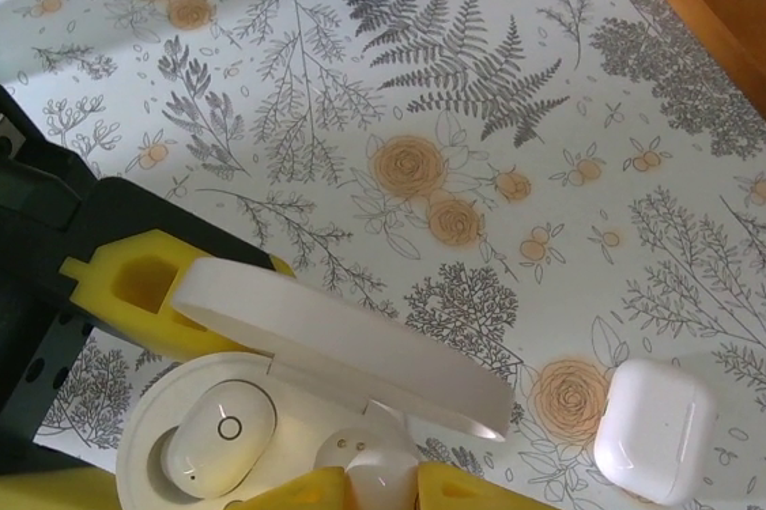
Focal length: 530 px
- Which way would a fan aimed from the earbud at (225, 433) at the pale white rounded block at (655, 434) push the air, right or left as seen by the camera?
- Right.
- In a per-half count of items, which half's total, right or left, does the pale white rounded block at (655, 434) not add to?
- Left.
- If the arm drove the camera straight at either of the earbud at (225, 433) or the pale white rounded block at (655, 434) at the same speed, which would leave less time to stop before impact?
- The earbud.
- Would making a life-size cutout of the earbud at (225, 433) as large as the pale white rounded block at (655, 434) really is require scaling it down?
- No.
